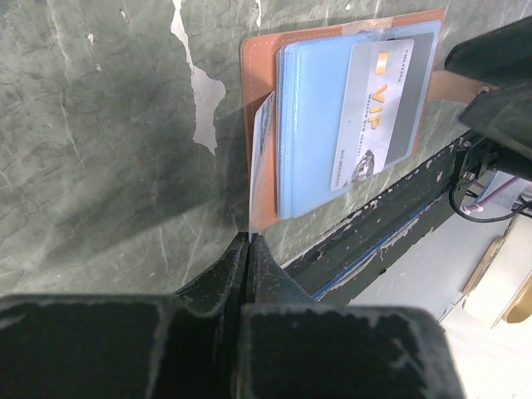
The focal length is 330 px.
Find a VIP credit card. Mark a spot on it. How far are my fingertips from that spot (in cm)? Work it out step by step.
Where the fingertips would meet: at (268, 242), depth ≈ 14.9 cm
VIP credit card: at (379, 64), depth ≈ 17.9 cm
Forward = object depth − fingertip depth = 17.9 − 14.9 = 3.0 cm
Right of the fingertips ≈ 6.2 cm
Down from the fingertips ≈ -9.5 cm
Total distance = √(forward² + right² + down²) = √(3.0² + 6.2² + (-9.5)²) = 11.7 cm
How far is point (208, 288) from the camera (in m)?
0.09
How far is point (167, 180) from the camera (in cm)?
14.5
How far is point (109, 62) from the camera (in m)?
0.11
